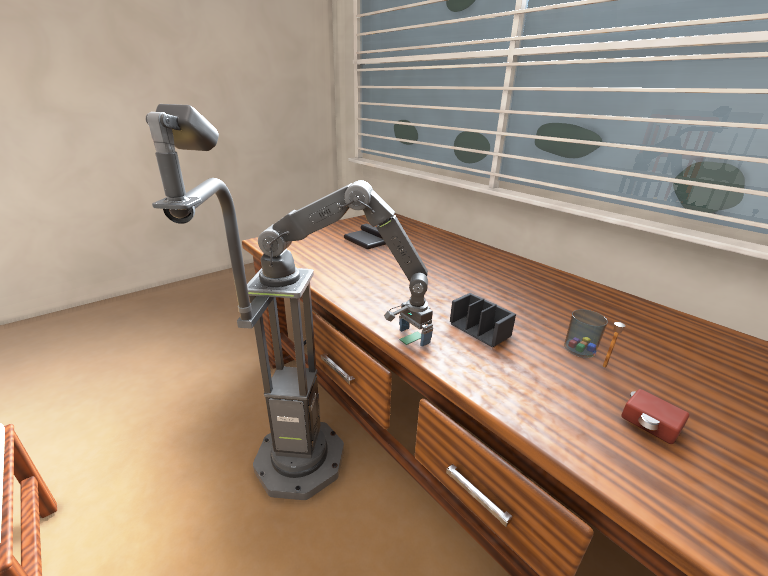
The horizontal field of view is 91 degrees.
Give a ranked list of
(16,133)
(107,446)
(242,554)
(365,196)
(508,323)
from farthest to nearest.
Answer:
1. (16,133)
2. (107,446)
3. (242,554)
4. (508,323)
5. (365,196)

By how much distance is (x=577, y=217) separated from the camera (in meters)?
2.192

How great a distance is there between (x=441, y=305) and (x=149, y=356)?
192.4 centimetres

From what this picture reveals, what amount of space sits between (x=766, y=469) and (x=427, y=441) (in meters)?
0.792

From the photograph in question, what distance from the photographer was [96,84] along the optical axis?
8.139ft

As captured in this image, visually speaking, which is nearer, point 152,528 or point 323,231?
point 152,528

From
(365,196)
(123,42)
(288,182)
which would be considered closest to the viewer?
(365,196)

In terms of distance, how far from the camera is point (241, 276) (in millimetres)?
1040

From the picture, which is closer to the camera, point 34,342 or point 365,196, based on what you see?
point 365,196

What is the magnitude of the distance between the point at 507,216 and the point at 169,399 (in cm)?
230.4

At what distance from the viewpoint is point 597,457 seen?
2.822 ft

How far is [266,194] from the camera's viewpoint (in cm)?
350.1

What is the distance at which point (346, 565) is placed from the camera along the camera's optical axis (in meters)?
1.336

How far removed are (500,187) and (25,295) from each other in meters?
3.346

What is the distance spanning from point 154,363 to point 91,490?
0.838 m

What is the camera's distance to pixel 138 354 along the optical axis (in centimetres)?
236.0

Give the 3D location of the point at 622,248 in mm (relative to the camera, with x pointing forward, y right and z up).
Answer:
(2056, 1293, 214)

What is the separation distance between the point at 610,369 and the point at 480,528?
663 mm

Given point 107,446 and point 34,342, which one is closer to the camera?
point 107,446

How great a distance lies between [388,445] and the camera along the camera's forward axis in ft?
5.051

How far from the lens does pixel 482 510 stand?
1062 mm

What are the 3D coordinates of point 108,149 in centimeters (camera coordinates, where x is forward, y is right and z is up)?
(264.2, -191.9, 96.5)

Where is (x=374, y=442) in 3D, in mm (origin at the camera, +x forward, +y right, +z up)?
(1809, -45, -737)
